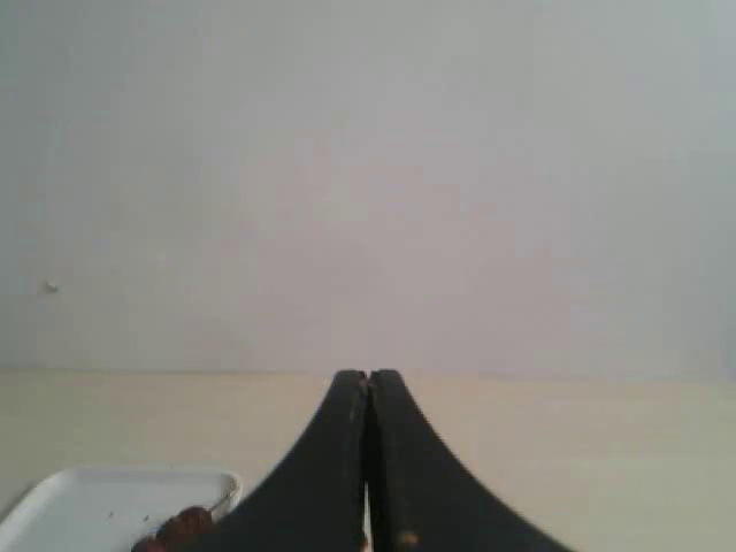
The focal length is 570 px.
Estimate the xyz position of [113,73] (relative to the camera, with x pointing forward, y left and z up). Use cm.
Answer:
(66.4, 29.3, 21.0)

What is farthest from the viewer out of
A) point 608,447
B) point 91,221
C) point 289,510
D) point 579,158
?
point 91,221

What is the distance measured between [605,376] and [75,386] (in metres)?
0.678

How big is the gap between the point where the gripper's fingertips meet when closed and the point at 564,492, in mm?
493

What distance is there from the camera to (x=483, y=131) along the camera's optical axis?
0.660m

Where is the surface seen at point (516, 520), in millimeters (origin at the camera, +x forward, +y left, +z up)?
(68, -18, -32)

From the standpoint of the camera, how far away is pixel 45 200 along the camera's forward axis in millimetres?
713

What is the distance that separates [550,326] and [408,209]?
23.1cm

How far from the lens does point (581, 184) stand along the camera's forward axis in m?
0.669

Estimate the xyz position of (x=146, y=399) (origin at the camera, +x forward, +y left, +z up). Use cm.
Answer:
(70.2, 27.0, -18.0)

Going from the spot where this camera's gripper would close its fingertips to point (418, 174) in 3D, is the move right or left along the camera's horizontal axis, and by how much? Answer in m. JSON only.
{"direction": "right", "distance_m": 0.062}

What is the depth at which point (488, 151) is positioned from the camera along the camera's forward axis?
0.665 m

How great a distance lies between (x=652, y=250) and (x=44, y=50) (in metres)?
0.750

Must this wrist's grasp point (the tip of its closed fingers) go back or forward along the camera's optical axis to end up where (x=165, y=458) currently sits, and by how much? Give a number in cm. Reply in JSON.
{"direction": "forward", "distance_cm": 46.8}

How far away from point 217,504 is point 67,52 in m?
0.525

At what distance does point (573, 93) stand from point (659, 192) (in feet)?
0.505

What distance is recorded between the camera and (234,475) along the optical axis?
1.801ft

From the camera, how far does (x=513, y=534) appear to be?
0.209 ft

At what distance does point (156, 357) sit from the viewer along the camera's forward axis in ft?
2.505

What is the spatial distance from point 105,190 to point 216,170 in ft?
0.470

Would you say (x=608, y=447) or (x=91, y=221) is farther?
(x=91, y=221)

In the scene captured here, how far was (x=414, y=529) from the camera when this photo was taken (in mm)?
64

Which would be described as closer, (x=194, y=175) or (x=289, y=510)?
(x=289, y=510)

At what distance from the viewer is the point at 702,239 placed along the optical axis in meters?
0.672

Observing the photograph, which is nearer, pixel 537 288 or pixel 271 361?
pixel 537 288

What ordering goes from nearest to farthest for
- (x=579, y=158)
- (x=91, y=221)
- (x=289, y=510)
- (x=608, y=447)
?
(x=289, y=510) < (x=608, y=447) < (x=579, y=158) < (x=91, y=221)

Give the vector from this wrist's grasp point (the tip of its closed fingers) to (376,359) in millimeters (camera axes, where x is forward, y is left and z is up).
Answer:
(621, -14, -107)
